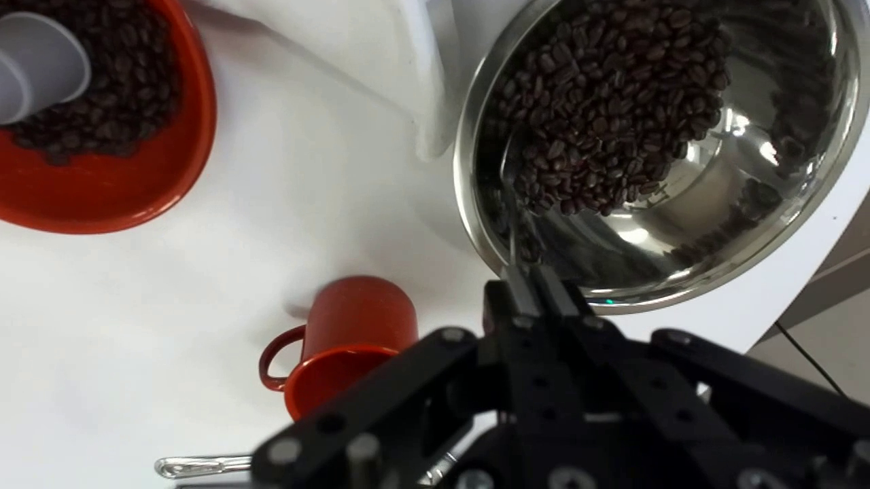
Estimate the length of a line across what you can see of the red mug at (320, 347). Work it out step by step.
Physical size ≈ 11.1 cm
Endpoints: (265, 385), (403, 291)
Size in the image = √((403 - 265)² + (385 - 291)²) = 167 px
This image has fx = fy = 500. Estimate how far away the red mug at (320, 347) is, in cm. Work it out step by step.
Distance from the camera = focal length · physical size / size in the image = 500 · 11.1 / 167 = 33.2 cm
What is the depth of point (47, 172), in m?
0.276
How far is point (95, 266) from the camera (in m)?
0.341
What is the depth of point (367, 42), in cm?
23.5
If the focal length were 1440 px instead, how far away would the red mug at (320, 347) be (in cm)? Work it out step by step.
Distance from the camera = focal length · physical size / size in the image = 1440 · 11.1 / 167 = 95.7 cm
